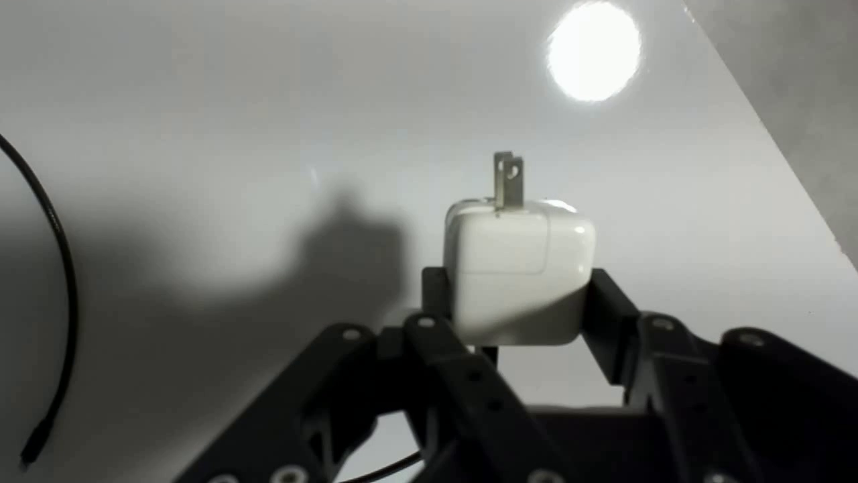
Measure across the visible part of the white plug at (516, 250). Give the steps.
Physical size ≈ 4.5 cm
Edge pixels: (443, 246), (594, 256)
Size in pixels = sqrt((594 - 443)^2 + (256 - 246)^2) = 151 px
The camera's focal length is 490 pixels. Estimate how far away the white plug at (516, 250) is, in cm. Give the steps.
Distance = focal length * physical size / size in pixels = 490 * 4.5 / 151 = 14.6 cm
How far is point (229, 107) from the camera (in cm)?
23.1
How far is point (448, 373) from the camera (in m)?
0.096
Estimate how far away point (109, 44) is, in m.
0.217
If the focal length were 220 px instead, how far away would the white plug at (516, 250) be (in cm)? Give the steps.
Distance = focal length * physical size / size in pixels = 220 * 4.5 / 151 = 6.6 cm
